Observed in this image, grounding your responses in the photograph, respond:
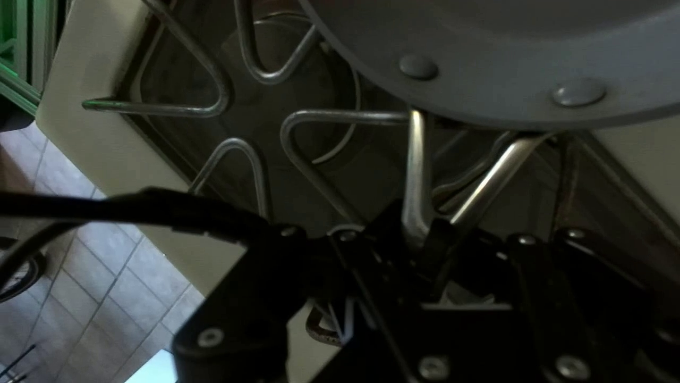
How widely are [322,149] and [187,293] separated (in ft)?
6.651

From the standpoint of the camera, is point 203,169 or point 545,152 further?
point 203,169

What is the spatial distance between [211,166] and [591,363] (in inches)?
8.30

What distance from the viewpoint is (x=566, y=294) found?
8.9 cm

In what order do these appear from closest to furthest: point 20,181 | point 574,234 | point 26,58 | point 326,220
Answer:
point 574,234 → point 326,220 → point 26,58 → point 20,181

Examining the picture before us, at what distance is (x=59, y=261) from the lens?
7.871 feet

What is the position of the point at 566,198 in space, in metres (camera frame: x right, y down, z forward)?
(0.117, 0.002, 0.203)

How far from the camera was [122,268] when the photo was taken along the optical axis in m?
2.175

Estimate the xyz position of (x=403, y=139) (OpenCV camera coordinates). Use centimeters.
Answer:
(3.7, -3.3, 23.8)

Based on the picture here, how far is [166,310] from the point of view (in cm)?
218.1

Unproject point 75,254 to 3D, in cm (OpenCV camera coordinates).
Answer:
(-157.5, 36.1, 230.4)

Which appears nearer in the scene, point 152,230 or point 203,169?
point 203,169

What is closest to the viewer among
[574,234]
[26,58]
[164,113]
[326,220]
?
[574,234]

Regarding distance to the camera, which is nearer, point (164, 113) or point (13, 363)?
point (164, 113)

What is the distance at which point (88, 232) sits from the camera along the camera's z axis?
2.154 meters

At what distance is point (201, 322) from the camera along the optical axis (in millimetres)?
86

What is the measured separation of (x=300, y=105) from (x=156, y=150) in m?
0.134

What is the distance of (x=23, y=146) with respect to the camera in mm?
2037

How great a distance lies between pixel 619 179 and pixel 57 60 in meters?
0.375

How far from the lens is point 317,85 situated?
221mm

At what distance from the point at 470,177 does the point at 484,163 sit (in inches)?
0.42

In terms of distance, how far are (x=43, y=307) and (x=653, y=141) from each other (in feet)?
11.441

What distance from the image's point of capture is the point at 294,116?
20.5 centimetres
